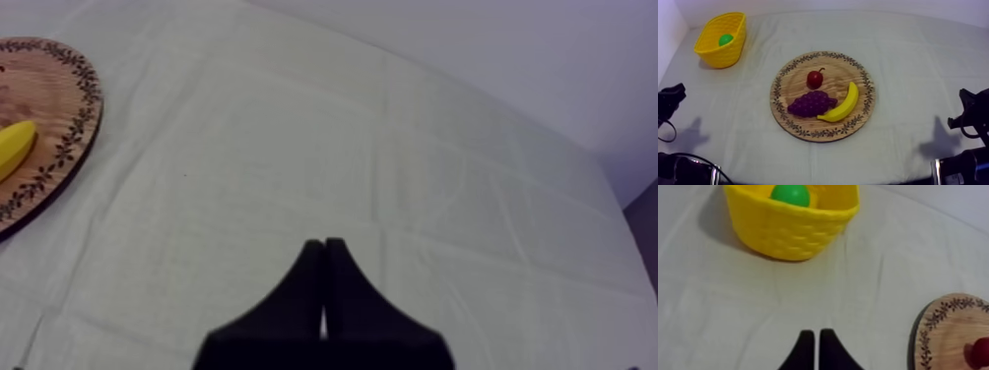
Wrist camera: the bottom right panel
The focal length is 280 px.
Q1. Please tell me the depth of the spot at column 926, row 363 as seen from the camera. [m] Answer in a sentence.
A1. Measured from the camera, the spot at column 926, row 363 is 0.378 m away.

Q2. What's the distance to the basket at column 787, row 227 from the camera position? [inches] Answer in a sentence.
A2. From where the picture was taken, the basket at column 787, row 227 is about 14.5 in away.

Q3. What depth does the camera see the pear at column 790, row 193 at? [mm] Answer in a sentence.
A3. The camera sees the pear at column 790, row 193 at a depth of 436 mm.

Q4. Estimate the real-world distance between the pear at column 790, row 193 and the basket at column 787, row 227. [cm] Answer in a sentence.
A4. The distance from the pear at column 790, row 193 to the basket at column 787, row 227 is 9.8 cm.

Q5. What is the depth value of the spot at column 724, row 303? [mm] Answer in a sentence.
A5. Looking through the camera, the spot at column 724, row 303 is about 366 mm away.

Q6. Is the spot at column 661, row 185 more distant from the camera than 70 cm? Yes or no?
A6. no

